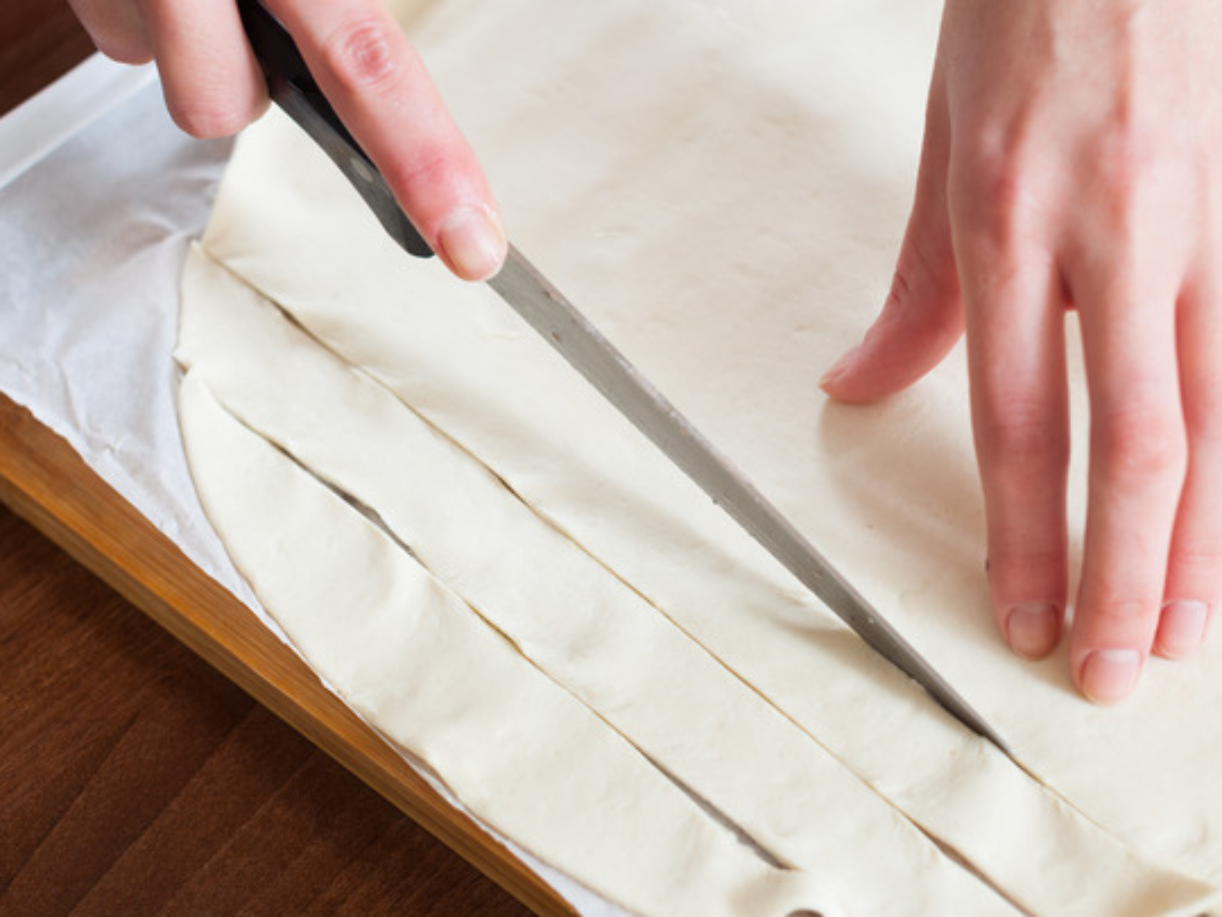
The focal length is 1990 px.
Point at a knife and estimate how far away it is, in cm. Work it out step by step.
Pixel: (598, 365)
Endpoints: (238, 12), (1005, 752)
Size in pixels = sqrt((1005 - 238)^2 + (752 - 12)^2) = 1066 px
Real size ≈ 21.2 cm
Distance from the camera = focal length * real size / size in pixels = 1990 * 21.2 / 1066 = 39.6 cm
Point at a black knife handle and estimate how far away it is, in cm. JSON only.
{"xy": [322, 118], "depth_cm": 37.5}
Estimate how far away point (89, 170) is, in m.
0.507
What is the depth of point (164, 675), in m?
0.447
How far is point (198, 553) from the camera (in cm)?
44.6
